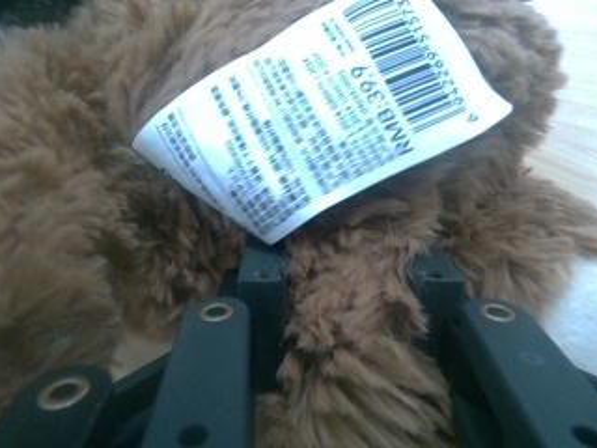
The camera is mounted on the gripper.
Question: Quick check: how far is the surface at (342, 258) from the surface at (198, 58)? Use a full sentence.
Answer: The real-world distance between the surface at (342, 258) and the surface at (198, 58) is approximately 2.2 in.

Question: Estimate depth: the surface at (575, 320). Use a full sentence.
Answer: The surface at (575, 320) sits 3.7 in from the camera.

Question: Please tell me the depth of the surface at (368, 368) as seen from the camera. Use a full sentence.
Answer: The surface at (368, 368) sits 3.0 in from the camera.

Question: How far back from the lens is the surface at (138, 314)? Use a full sentence.
Answer: The photo places the surface at (138, 314) at a depth of 3.9 in.

